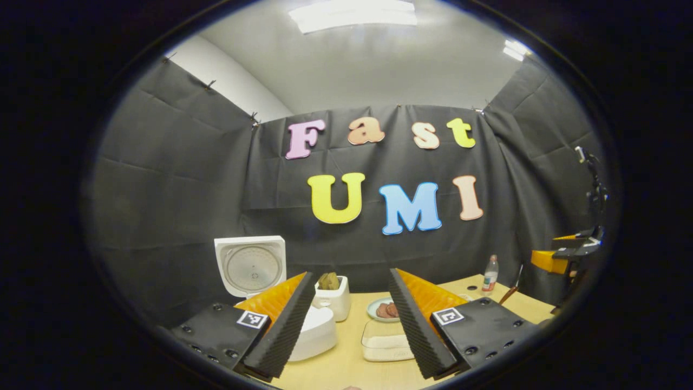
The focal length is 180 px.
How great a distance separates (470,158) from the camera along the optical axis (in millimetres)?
912

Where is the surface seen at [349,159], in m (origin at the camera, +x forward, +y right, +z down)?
(1.075, 0.020, -0.265)

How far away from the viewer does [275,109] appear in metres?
2.469

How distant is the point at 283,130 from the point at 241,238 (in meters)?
1.106

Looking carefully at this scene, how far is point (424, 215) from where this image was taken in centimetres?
89.9

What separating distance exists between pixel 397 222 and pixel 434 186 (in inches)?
12.91

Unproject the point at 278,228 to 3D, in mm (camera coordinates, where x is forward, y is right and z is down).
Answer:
(1050, -445, 241)

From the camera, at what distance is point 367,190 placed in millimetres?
1007

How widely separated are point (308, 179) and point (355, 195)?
1.085 feet

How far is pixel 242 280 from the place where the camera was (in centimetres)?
46.0

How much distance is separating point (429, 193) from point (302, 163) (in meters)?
0.846

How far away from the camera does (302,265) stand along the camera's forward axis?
96.5 centimetres

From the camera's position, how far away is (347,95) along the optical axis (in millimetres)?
2397

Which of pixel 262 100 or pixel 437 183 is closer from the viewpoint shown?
pixel 437 183

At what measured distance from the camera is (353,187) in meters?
1.020

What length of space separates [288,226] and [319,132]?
2.575ft

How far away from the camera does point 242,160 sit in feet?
3.866

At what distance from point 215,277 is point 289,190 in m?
0.839

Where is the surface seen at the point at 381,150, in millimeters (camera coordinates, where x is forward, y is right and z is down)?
(1053, 224, -334)

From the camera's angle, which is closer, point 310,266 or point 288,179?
point 310,266

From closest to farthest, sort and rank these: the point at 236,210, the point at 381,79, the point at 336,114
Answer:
the point at 236,210
the point at 336,114
the point at 381,79

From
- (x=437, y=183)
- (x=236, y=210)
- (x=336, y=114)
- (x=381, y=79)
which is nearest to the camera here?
(x=437, y=183)

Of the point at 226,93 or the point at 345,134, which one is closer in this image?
the point at 345,134
